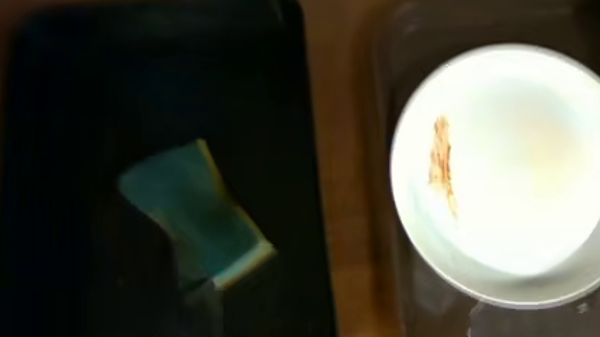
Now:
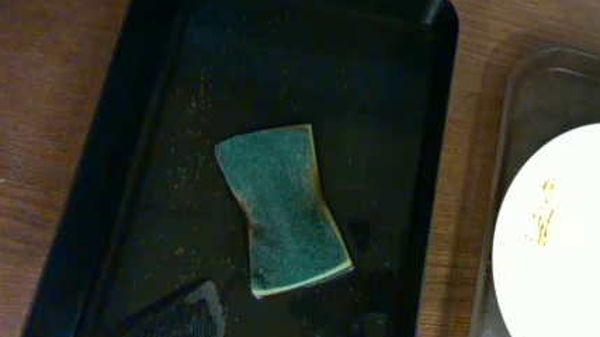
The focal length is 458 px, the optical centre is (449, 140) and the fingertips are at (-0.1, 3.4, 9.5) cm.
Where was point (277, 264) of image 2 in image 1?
[200, 265]
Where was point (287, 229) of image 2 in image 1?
[198, 233]
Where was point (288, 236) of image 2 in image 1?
[201, 238]
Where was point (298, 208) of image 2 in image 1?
[203, 212]
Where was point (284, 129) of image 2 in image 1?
[179, 149]
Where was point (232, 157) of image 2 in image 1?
[136, 185]
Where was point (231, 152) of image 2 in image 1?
[133, 181]
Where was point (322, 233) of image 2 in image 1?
[232, 228]
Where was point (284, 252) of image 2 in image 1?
[201, 252]
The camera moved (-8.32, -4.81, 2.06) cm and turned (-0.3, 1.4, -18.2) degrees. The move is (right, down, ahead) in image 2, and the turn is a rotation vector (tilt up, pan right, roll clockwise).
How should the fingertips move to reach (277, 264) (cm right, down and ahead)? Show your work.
In image 1: (200, 265)
Lens distortion: small
Without the rotation = (200, 265) rotated by (0.3, -1.4, 18.2) degrees = (159, 177)
Parallax in x = 159 − 277 = -118 px
Pixels from centre = 159 − 449 = -290 px
Depth = (focal length × move right − pixels from centre × move ahead) ÷ parallax = (458 × (-8.32) − (-290) × 2.06) ÷ (-118) = (-3810.56 − (-597.4)) ÷ (-118) = -3213.16 ÷ (-118) = 27.2 cm
Right of the camera = (x − centre x) × depth ÷ focal length = (277 − 449) × 27.2 ÷ 458 = -10.2 cm
Down from the camera = (y − centre y) × depth ÷ focal length = (264 − 140) × 27.2 ÷ 458 = 7.4 cm
Offset = (right, down, depth) − fingertips = (-10.2, 7.4, 27.2) − (-0.1, 3.4, 9.5) = (-10.1, 4.0, 17.7) cm
Between the fingers? no
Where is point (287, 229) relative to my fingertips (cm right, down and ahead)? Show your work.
In image 1: (198, 233)
Lens distortion: small
Without the rotation = (198, 233) rotated by (0.3, -1.4, 18.2) degrees = (167, 146)
Parallax in x = 167 − 287 = -120 px
Pixels from centre = 167 − 449 = -282 px
Depth = (focal length × move right − pixels from centre × move ahead) ÷ parallax = (458 × (-8.32) − (-282) × 2.06) ÷ (-120) = (-3810.56 − (-580.92)) ÷ (-120) = -3229.64 ÷ (-120) = 26.9 cm
Right of the camera = (x − centre x) × depth ÷ focal length = (287 − 449) × 26.9 ÷ 458 = -9.5 cm
Down from the camera = (y − centre y) × depth ÷ focal length = (229 − 140) × 26.9 ÷ 458 = 5.2 cm
Offset = (right, down, depth) − fingertips = (-9.5, 5.2, 26.9) − (-0.1, 3.4, 9.5) = (-9.4, 1.8, 17.4) cm
Between the fingers? no
